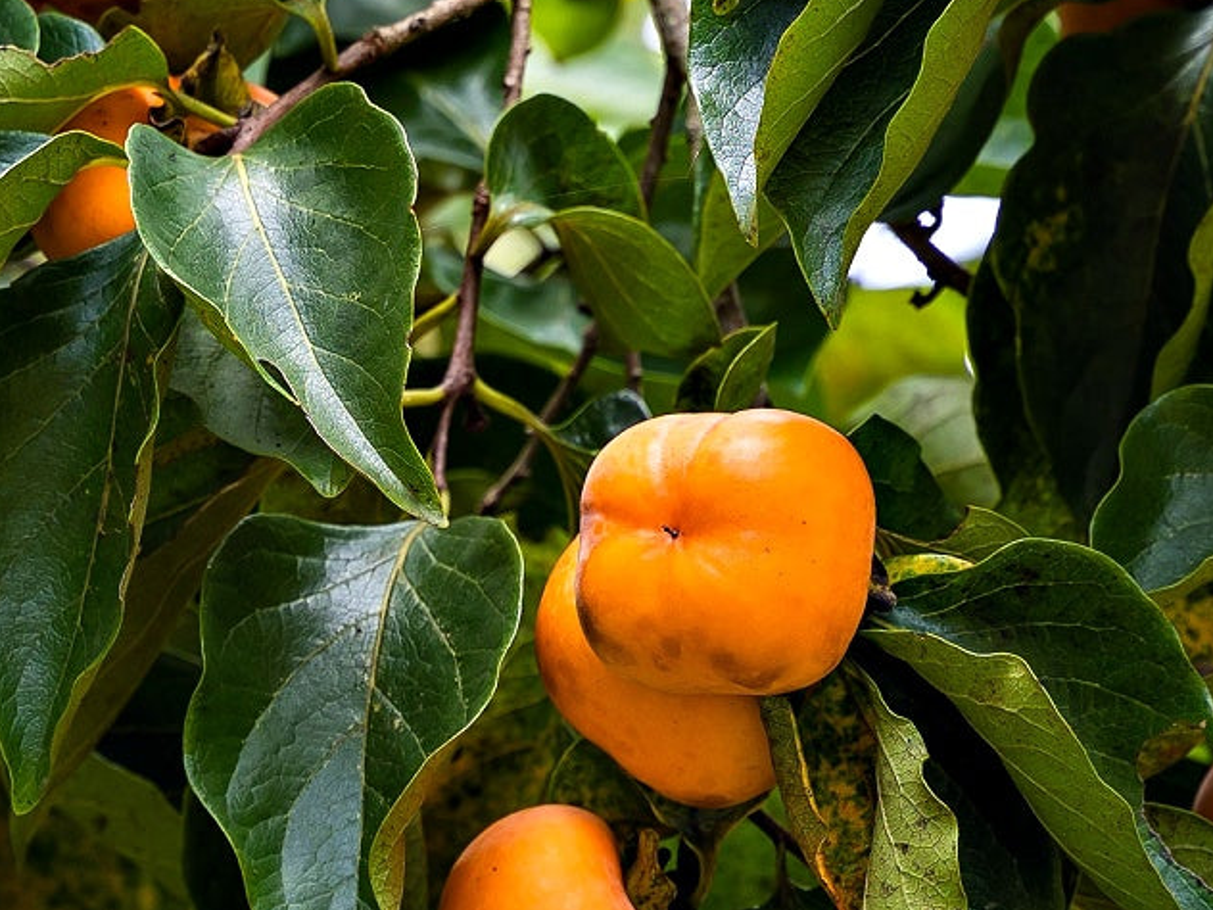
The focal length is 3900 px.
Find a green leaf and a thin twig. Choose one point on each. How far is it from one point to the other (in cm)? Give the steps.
Green leaf: pixel (41, 496), depth ≈ 87.4 cm
Thin twig: pixel (446, 12), depth ≈ 96.0 cm
Difference in the image plane ≈ 14.4 cm
Depth difference = 96.0 - 87.4 = 8.6 cm
Straight-line distance = sqrt(difference in the image plane^2 + depth difference^2) = sqrt(14.4^2 + 8.6^2) = 16.8 cm
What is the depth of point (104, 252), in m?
0.902
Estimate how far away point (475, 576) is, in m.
0.869
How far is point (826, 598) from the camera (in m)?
0.816
